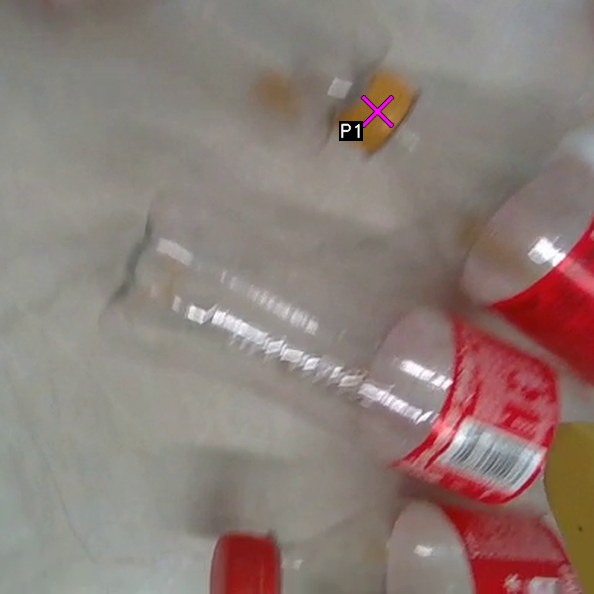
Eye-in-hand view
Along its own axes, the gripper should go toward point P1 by 2 inches right and 1 inch up.
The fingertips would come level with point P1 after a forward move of 6 inches.
